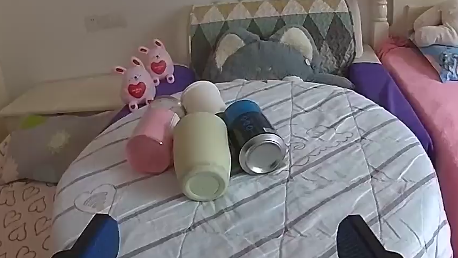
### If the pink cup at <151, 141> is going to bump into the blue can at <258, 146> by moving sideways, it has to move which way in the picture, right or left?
right

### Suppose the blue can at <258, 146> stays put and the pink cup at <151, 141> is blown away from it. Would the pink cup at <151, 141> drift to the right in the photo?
no

